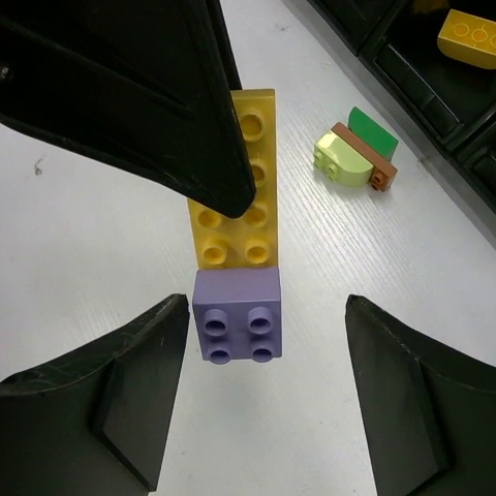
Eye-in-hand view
Operator: If the two objects switched spots, which would shift left in the camera's view, the yellow brick at 228,243 or the green brick at 384,144?
Robot: the green brick
Operator: If the arm drove the camera straight at either of the yellow brick at 228,243 or the green brick at 384,144 at the same speed, which would leave less time to stop before impact?
Robot: the yellow brick
Operator: If the green brick at 384,144 and the lilac brick at 235,300 were accidentally swapped, on which side of the lilac brick at 235,300 would the green brick at 384,144 then be, left or right?
Robot: left
Operator: Under the rule 'ignore the green brick at 384,144 unless it is the farther of it and the yellow brick at 228,243 from the lens', is the green brick at 384,144 ignored?
Robot: no
